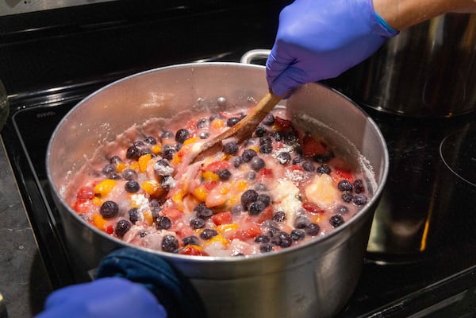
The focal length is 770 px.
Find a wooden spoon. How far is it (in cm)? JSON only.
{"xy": [239, 127], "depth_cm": 90.0}
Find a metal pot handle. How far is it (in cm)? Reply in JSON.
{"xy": [255, 56], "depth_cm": 93.9}
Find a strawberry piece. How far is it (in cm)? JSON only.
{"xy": [193, 251], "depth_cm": 74.8}
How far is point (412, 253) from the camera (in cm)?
83.1
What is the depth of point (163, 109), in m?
0.96
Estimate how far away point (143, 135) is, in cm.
96.1
